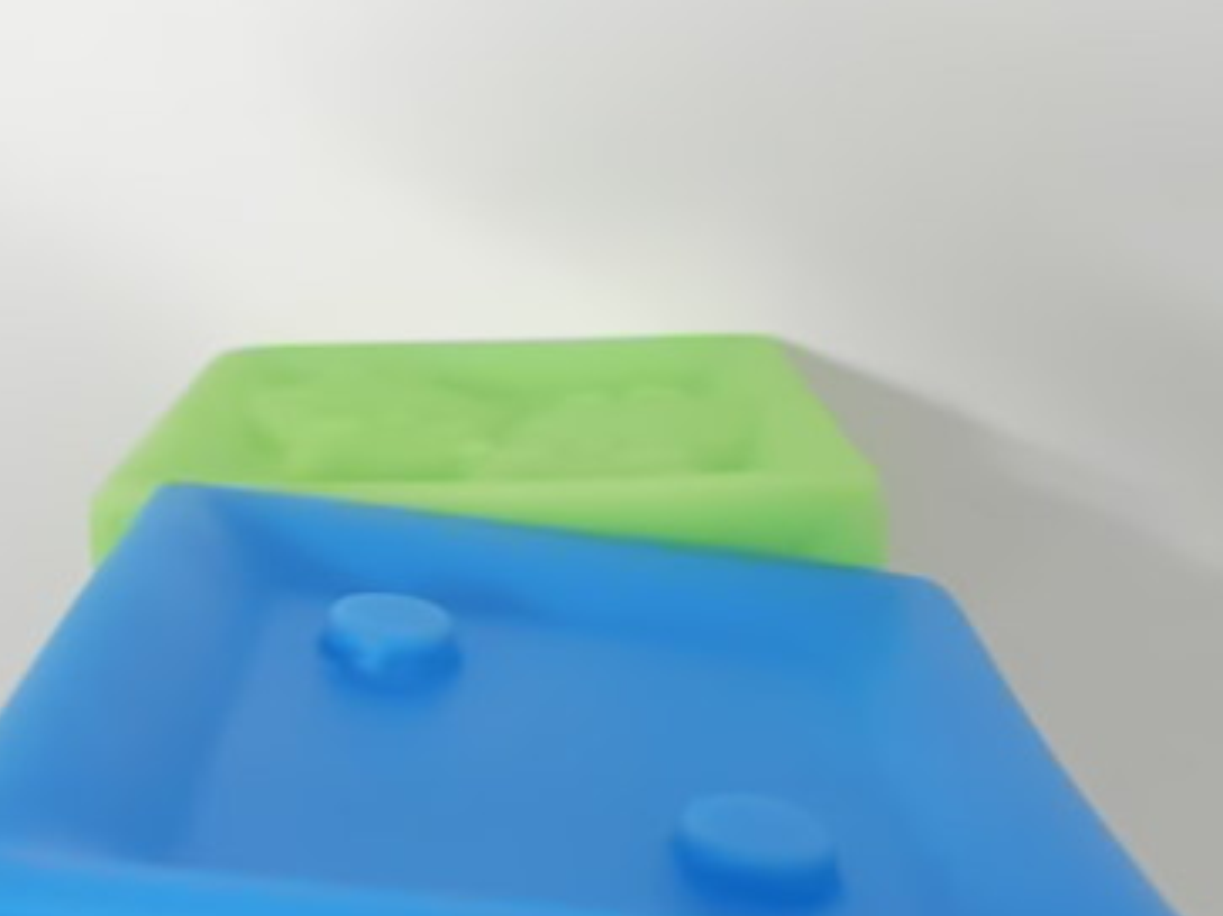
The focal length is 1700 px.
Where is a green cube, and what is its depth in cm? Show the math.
Location: (695, 442)
Opposite edges: (140, 445), (857, 451)
Span in pixels = sqrt((857 - 140)^2 + (451 - 445)^2) = 717 px
Actual span: about 5.2 cm
Distance from the camera = focal length * actual span / span in pixels = 1700 * 5.2 / 717 = 12.3 cm
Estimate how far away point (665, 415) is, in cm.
13.5
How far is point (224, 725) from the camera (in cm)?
8.2
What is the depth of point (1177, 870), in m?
0.172
